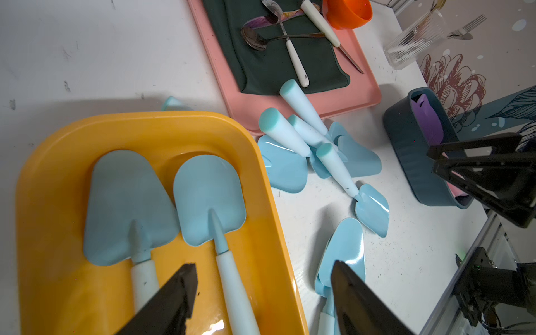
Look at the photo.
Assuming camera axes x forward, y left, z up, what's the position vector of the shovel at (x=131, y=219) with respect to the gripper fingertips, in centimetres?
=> 7.3, 11.9, 0.4
